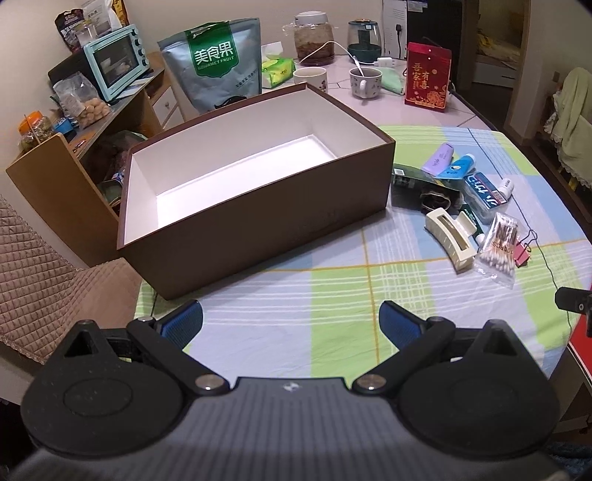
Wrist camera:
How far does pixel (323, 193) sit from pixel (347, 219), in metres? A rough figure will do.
0.07 m

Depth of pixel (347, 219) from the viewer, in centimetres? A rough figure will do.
37 cm

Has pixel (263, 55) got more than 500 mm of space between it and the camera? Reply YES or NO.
YES

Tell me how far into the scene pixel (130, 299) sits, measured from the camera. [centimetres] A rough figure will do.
75 cm

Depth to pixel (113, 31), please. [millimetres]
839 mm

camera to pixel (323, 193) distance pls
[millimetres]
319 mm

